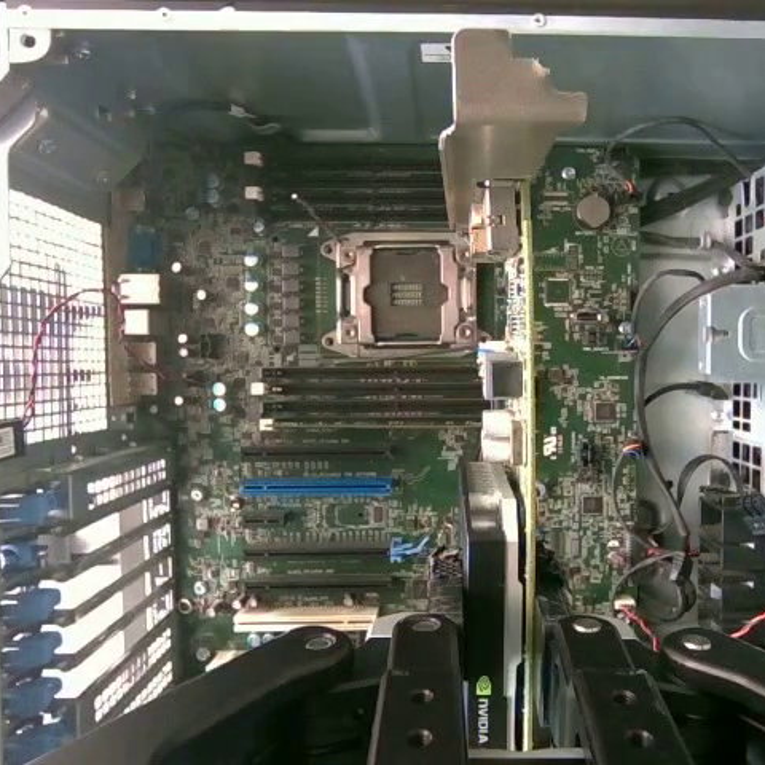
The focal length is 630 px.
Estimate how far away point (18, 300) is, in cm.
26.8
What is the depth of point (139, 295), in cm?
34.6
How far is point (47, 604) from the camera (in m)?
0.266
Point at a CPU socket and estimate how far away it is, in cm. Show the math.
Location: (407, 286)
Opposite edges: (337, 295), (474, 295)
Apparent size = 474 − 337 = 137 px
True size ≈ 8.2 cm
Distance from the camera = focal length × true size / apparent size = 630 × 8.2 / 137 = 37.7 cm
